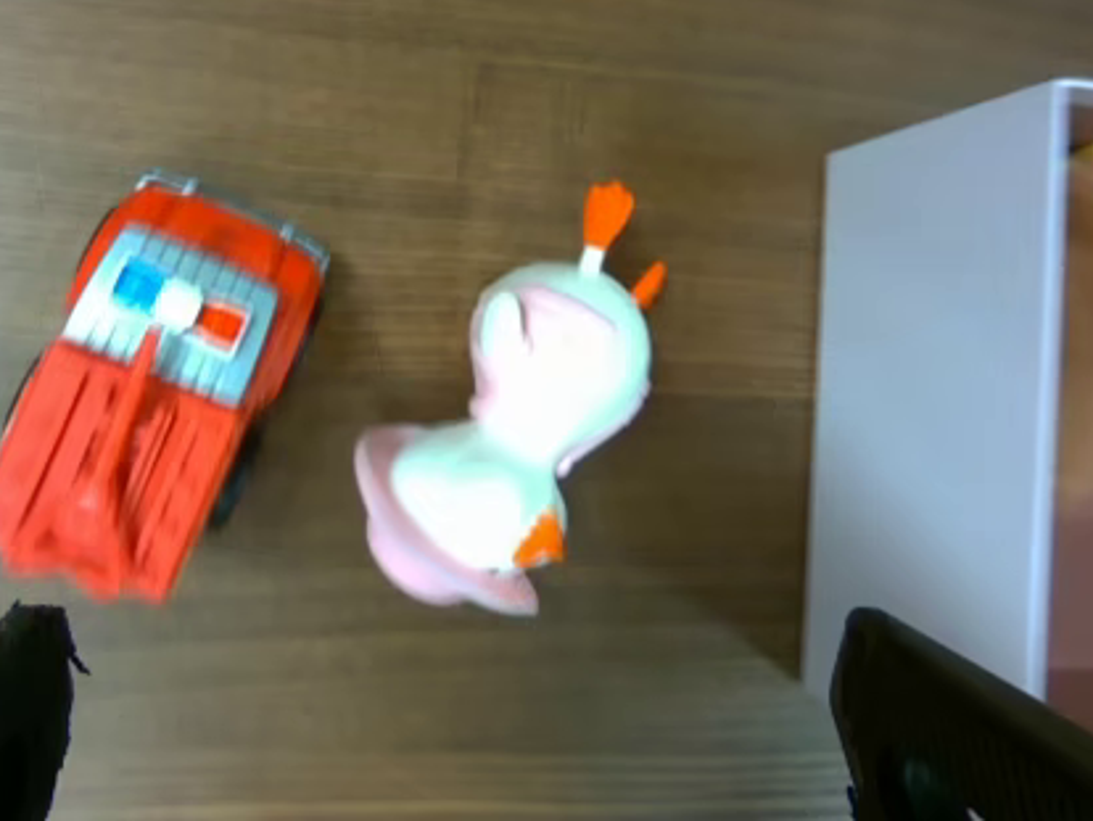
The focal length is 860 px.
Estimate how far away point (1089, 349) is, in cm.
23.7
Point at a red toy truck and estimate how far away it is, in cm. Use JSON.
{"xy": [159, 373], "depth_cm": 18.7}
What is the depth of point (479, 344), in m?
0.229
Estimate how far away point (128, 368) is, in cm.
18.5
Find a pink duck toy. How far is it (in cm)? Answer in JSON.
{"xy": [452, 479], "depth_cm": 22.7}
